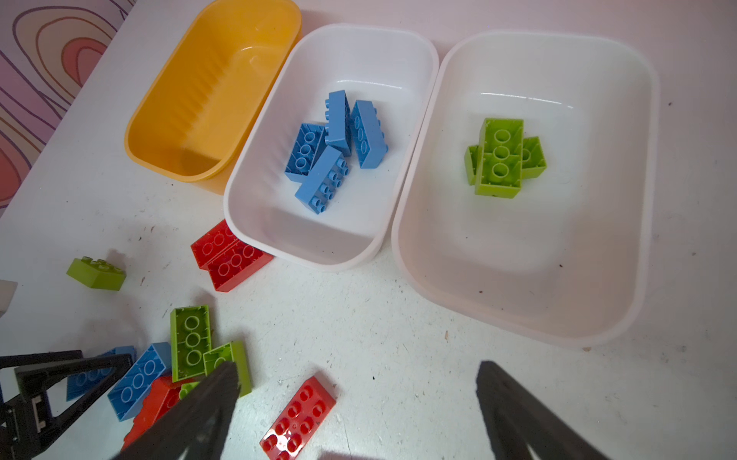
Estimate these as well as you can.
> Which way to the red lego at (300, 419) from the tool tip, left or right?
Left.
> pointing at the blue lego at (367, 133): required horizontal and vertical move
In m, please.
Right: 0.016 metres and up: 0.049 metres.
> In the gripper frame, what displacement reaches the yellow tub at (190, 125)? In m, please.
Left: 0.229 metres, up: 0.044 metres and forward: 0.333 metres.
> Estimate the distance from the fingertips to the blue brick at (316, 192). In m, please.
~0.196 metres.
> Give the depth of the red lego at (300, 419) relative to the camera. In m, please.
~0.224 metres.
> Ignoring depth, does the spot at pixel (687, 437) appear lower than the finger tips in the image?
Yes.
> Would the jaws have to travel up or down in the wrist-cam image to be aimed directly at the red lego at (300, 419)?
Down.
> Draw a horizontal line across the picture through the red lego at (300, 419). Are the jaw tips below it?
No.
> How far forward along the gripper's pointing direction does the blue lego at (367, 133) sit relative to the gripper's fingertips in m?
~0.221 metres.
